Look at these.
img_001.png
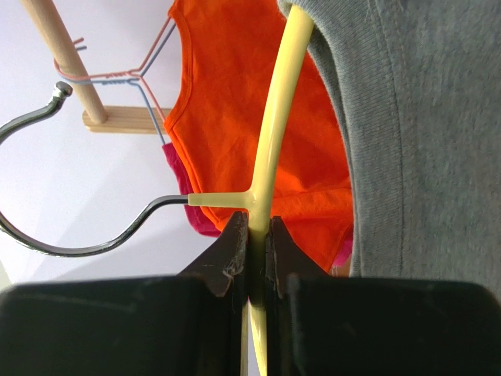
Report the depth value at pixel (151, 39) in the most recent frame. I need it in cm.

64.6

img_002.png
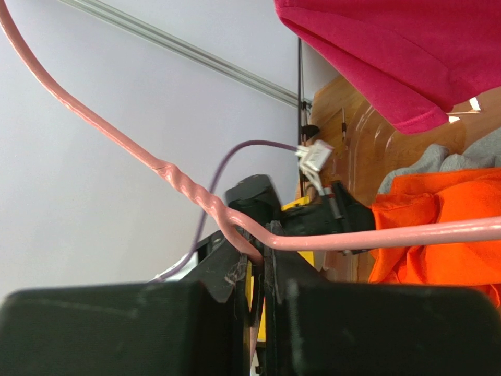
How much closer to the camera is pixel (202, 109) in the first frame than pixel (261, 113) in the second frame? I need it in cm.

64.8

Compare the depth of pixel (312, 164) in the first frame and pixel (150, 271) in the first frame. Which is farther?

pixel (150, 271) in the first frame

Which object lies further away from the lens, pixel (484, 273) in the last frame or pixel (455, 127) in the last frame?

pixel (455, 127) in the last frame

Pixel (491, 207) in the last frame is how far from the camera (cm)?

36.3

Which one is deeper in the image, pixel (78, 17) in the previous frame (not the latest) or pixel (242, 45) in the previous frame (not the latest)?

pixel (78, 17) in the previous frame (not the latest)

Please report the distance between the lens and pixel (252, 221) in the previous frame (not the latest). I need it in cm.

12.5

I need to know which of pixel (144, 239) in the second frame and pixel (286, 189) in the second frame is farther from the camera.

pixel (286, 189) in the second frame

